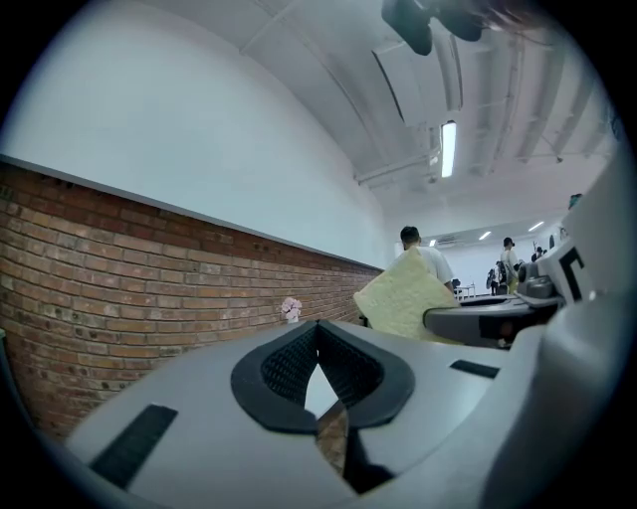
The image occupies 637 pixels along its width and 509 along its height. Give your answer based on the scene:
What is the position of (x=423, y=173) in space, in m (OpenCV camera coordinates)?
(2.074, -1.546, 2.385)

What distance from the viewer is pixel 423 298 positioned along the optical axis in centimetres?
14.8

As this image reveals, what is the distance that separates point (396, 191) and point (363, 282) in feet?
7.795

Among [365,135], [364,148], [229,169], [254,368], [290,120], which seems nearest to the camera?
[254,368]

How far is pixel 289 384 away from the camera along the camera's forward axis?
0.068 m

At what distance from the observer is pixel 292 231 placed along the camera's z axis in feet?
3.190

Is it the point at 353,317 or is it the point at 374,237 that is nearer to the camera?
the point at 353,317

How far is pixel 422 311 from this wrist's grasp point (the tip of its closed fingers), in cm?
11.9

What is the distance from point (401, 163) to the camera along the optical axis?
6.017 ft

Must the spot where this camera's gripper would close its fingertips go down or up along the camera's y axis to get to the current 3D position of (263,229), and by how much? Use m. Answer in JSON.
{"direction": "up", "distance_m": 0.180}

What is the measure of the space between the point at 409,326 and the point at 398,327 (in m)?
0.013

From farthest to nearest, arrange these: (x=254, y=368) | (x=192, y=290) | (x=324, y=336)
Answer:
(x=192, y=290) → (x=324, y=336) → (x=254, y=368)

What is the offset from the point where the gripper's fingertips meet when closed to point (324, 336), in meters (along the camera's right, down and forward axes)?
(-0.003, 0.002, -0.019)

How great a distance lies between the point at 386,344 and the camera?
0.068m

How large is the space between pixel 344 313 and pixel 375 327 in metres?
1.693

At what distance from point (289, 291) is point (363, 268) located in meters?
1.626

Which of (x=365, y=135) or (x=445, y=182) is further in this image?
(x=445, y=182)

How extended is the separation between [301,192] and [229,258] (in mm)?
696

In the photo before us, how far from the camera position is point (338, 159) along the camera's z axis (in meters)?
1.793

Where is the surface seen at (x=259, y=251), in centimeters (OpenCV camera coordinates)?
(-36.7, -0.6, 90.6)

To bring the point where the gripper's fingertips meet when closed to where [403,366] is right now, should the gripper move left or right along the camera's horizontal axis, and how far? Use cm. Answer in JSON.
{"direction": "right", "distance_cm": 2.9}

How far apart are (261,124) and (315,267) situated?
1.209 meters

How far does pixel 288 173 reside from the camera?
99.2 centimetres

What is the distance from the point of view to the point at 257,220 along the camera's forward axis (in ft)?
2.510

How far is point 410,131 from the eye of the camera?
1658 mm

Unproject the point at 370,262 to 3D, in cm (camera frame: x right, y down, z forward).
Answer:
(83.2, 17.2, 227.2)
